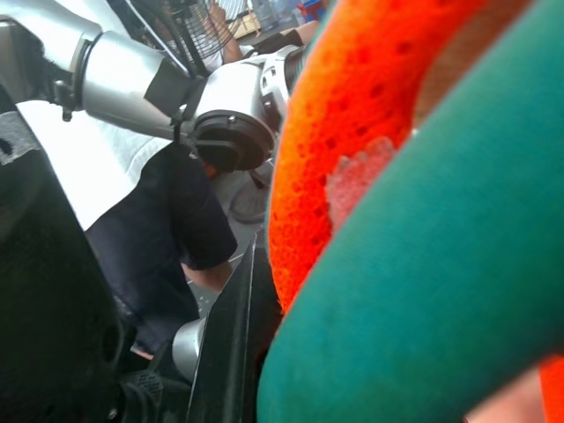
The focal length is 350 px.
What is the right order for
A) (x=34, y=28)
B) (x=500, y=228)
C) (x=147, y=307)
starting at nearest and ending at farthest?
1. (x=500, y=228)
2. (x=34, y=28)
3. (x=147, y=307)

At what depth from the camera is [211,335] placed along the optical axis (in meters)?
0.066

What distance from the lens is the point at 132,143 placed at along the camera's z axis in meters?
0.500

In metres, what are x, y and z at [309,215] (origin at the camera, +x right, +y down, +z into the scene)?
(0.006, 0.001, 0.064)

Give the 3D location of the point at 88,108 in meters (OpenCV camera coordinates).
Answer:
(-0.146, -0.079, 0.267)

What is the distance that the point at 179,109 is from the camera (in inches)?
10.57

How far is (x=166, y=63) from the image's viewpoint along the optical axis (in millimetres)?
265

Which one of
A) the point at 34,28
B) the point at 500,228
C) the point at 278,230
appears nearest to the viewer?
the point at 500,228

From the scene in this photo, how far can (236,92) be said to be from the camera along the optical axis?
24.4cm

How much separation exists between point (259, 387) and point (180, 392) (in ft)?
1.066

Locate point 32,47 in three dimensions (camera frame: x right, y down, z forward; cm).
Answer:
(-16.8, -11.2, 23.5)

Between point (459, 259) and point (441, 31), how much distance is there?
0.036 m

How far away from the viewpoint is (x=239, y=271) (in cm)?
7.6

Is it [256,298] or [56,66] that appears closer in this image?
[256,298]

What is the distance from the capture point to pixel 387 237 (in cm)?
5.1

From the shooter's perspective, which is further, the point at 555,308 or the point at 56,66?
the point at 56,66

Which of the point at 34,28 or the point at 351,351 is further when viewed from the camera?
the point at 34,28

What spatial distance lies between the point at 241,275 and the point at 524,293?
0.050 metres

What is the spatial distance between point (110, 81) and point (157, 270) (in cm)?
42.1

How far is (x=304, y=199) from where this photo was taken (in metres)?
0.064

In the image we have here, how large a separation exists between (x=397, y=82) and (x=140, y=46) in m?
0.263

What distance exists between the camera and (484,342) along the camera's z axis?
4.8 cm
